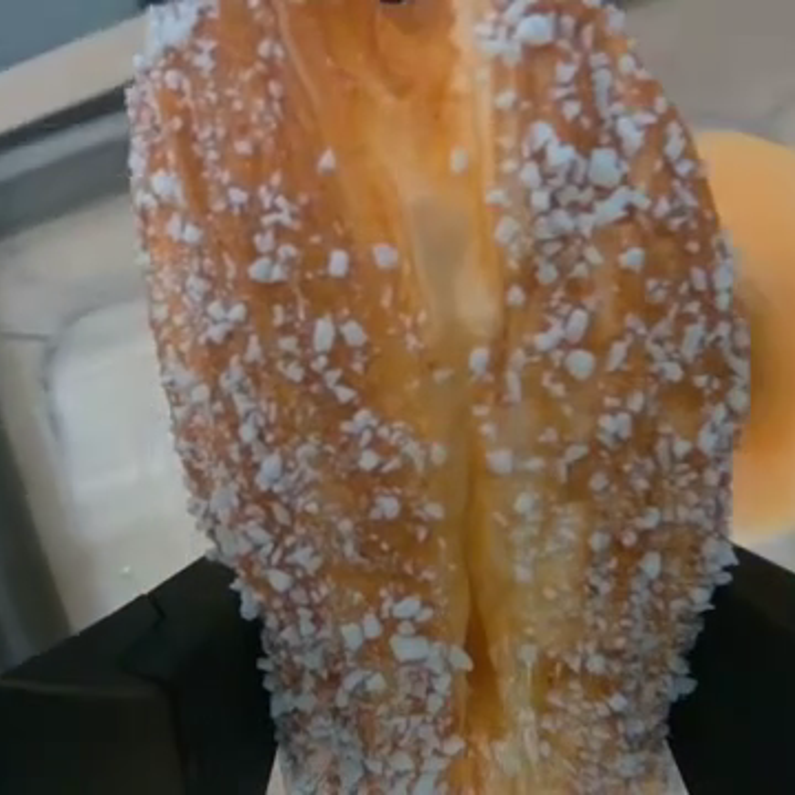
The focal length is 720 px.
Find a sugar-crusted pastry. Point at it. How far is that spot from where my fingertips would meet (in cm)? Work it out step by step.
Where the fingertips would meet: at (468, 529), depth ≈ 11.0 cm
Sugar-crusted pastry: at (442, 398), depth ≈ 6.5 cm
Ahead = object depth - fingertip depth = 6.5 - 11.0 = -4.5 cm
Right of the fingertips ≈ -0.6 cm
Down from the fingertips ≈ -2.0 cm
Straight-line distance = sqrt(ahead^2 + right^2 + down^2) = sqrt((-4.5)^2 + (-0.6)^2 + (-2.0)^2) = 5.0 cm
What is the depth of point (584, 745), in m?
0.07
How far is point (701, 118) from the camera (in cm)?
19.9
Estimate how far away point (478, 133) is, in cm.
6.3
